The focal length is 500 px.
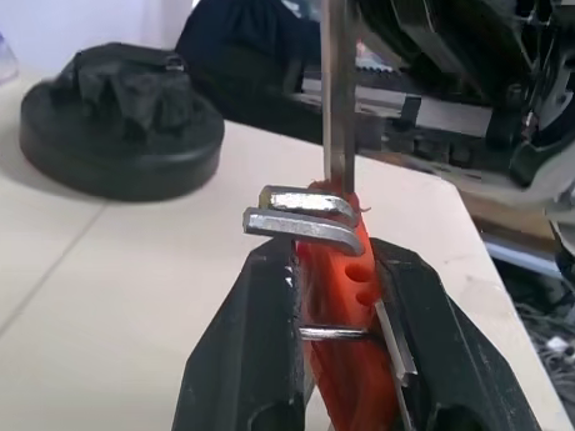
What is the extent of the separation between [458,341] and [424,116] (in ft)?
0.191

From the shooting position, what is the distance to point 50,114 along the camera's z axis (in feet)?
1.433

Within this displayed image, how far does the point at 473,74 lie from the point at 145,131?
1.255ft

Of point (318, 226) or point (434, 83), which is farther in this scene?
point (434, 83)

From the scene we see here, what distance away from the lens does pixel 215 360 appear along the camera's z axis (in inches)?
2.50

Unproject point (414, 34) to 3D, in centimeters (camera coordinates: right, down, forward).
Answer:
(2.2, -3.1, 8.6)

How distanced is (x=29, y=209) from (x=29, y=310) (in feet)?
0.389

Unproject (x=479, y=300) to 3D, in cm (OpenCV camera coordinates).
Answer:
(18.1, 8.0, 46.6)

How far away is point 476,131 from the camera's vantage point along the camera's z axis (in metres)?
0.106

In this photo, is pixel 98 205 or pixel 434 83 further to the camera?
pixel 98 205

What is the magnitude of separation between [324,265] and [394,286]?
0.013 meters

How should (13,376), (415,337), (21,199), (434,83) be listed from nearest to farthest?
(415,337)
(434,83)
(13,376)
(21,199)

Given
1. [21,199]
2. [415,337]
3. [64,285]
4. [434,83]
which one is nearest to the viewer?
[415,337]

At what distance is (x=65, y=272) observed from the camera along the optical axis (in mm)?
351

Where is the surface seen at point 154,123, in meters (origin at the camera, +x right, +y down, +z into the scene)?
(-0.122, -0.085, 0.452)

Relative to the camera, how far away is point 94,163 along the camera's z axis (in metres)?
0.423

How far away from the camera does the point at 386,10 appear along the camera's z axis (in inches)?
3.34

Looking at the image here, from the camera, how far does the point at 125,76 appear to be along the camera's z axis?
1.592 ft

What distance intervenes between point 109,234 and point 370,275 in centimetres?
35.7

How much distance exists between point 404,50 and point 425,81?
0.048 feet

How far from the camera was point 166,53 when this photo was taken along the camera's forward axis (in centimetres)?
56.7

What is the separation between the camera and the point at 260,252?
80mm

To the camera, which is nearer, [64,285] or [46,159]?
[64,285]
